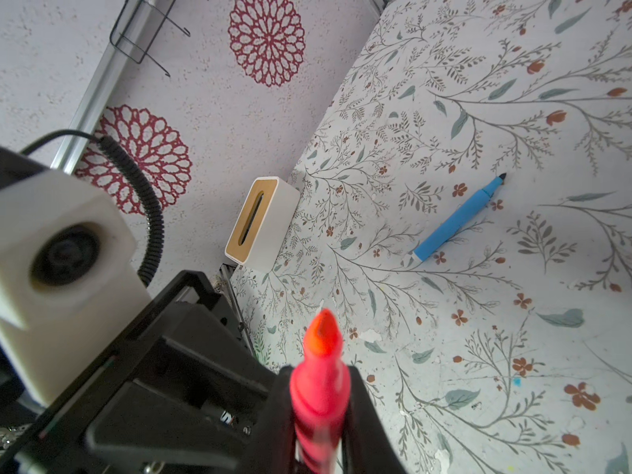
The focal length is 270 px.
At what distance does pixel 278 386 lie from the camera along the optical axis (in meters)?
0.081

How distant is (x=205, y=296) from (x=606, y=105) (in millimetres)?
363

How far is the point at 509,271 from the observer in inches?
9.57

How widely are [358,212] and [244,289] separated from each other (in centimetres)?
32.2

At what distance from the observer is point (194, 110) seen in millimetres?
553

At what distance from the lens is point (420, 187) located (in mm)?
347

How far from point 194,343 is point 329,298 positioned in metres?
0.294

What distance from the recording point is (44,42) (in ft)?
1.390

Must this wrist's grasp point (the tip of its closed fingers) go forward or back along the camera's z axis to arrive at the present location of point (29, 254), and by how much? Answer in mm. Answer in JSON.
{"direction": "back", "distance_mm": 30}

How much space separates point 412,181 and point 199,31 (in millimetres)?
486

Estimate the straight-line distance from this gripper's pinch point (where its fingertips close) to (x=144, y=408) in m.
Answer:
0.063

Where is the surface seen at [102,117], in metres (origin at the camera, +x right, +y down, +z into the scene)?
(-0.396, -0.207, 0.491)

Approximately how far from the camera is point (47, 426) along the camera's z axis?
9.6 cm

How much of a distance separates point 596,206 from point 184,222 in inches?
27.13

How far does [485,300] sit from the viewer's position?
24.9cm

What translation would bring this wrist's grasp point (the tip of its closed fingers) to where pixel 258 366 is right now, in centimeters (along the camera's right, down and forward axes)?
(-2.4, 0.2, 1.6)

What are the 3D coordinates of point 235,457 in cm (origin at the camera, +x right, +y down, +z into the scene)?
(-2.7, 6.9, 9.1)

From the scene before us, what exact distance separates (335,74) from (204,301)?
0.662 meters

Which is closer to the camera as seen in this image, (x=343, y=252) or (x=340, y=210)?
(x=343, y=252)

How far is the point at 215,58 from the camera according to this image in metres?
0.532

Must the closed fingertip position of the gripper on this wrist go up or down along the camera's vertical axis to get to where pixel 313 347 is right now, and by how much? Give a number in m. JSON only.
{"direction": "up", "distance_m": 0.023}

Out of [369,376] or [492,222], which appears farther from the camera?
[369,376]

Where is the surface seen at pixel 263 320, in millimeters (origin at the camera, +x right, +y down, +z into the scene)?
(-97, 145, 498)

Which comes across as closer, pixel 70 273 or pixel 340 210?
pixel 70 273

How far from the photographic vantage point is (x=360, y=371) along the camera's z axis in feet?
1.049

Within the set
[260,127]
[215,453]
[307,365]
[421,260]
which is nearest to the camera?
[307,365]

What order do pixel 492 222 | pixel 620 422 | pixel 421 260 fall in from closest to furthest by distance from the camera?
pixel 620 422, pixel 492 222, pixel 421 260
